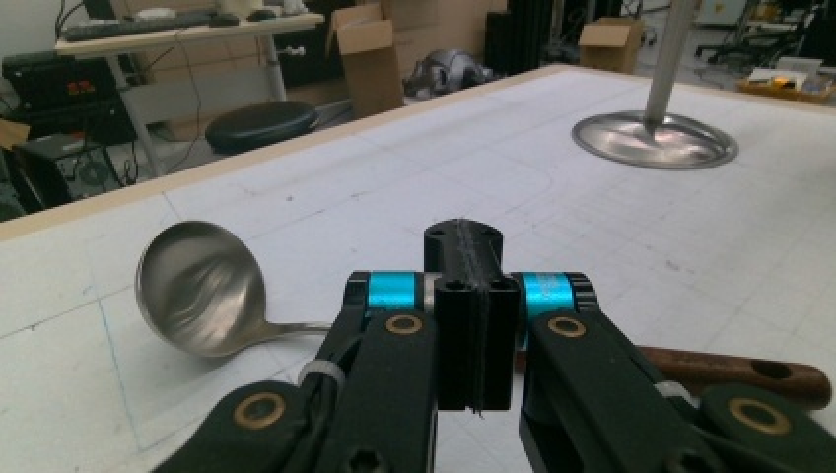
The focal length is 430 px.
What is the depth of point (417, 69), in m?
2.721
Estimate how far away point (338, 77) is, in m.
2.808
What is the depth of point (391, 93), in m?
2.356
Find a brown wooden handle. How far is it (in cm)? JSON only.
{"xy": [698, 369], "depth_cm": 17.9}
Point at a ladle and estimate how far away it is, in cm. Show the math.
Pixel: (202, 294)
Edge pixels: (182, 348), (257, 267)
Size in pixels = √((257 − 182)² + (348 − 267)²) = 110 px
Real size ≈ 5.8 cm
Depth = focal length × real size ÷ size in pixels = 430 × 5.8 ÷ 110 = 22.7 cm
